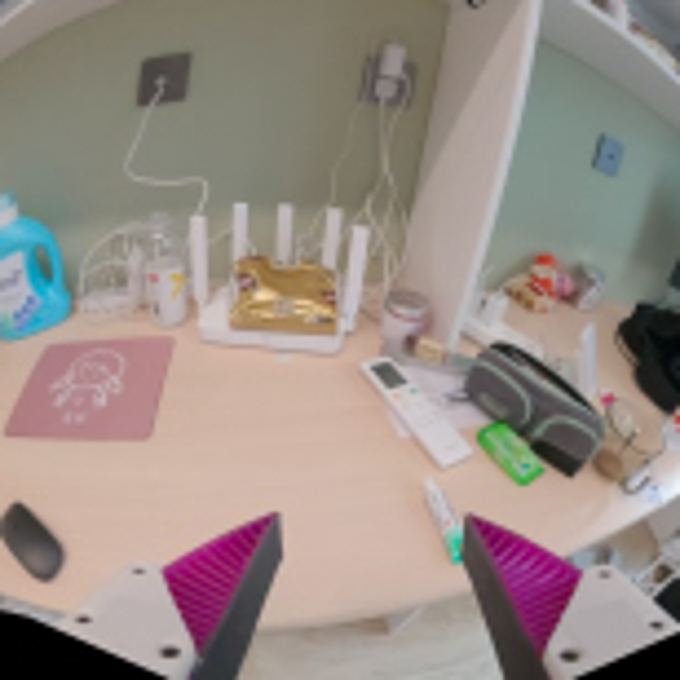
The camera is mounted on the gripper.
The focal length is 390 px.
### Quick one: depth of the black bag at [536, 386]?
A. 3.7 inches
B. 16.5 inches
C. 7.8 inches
B. 16.5 inches

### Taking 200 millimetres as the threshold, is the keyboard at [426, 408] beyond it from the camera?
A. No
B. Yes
B. Yes

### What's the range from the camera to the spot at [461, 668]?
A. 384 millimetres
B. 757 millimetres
B. 757 millimetres

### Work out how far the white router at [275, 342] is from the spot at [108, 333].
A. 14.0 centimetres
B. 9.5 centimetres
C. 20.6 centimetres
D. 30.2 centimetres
D. 30.2 centimetres

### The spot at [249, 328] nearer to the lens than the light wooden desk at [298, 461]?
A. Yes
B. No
B. No

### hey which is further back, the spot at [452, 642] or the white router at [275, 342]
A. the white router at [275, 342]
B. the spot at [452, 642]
B. the spot at [452, 642]

